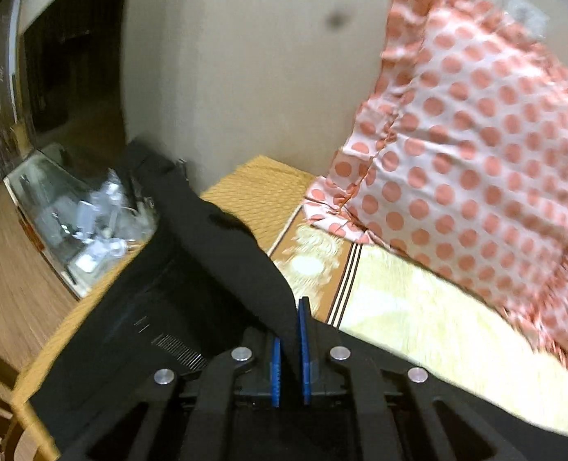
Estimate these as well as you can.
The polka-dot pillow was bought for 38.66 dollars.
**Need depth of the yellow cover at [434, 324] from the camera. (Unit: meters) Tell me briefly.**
0.277 metres from the camera.

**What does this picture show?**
A black gripper with blue tips holds a black piece of cloth over a yellowish bed, with a polka-dot pillow at the right and a glass-topped table at the left.

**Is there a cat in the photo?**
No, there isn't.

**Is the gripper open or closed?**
Closed, pinching black cloth.

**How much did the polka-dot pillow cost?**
The polka-dot pillow cost 38.66 dollars.

